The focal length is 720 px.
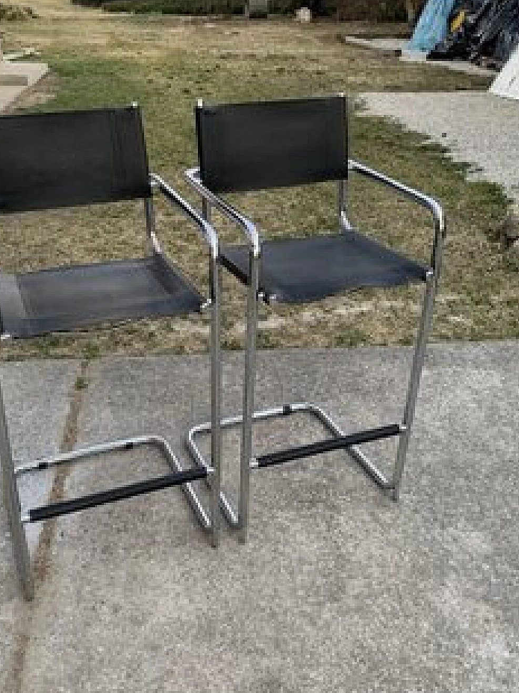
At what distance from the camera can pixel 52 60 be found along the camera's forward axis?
31.5 feet

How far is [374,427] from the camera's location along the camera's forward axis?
6.69 feet

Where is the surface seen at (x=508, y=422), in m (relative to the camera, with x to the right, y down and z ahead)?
(0.70, 0.22, 2.07)

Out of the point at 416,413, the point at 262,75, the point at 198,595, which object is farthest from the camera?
the point at 262,75

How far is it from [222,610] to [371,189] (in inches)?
131

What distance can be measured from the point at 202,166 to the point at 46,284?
1.54 feet

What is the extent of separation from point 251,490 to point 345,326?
1013 mm

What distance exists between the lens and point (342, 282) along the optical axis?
1642mm

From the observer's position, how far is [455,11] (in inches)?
411

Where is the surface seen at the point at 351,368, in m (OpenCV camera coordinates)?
(0.29, 0.07, 2.33)

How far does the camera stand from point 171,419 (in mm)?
2046

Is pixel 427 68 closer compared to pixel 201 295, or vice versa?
pixel 201 295

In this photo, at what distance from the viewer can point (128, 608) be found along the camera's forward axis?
1433 mm

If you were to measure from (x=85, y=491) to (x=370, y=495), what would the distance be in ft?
2.30

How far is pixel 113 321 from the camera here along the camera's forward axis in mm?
1447

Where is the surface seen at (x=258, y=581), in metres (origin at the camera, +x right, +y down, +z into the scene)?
(0.00, 0.50, 1.52)

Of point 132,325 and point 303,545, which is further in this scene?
point 132,325

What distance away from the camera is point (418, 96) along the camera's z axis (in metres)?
7.39

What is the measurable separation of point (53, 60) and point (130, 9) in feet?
42.9

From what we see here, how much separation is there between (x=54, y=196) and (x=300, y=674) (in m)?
1.17

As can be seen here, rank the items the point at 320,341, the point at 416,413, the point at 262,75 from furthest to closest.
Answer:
the point at 262,75
the point at 320,341
the point at 416,413

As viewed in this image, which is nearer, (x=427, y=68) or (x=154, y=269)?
(x=154, y=269)

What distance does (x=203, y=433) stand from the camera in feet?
6.56
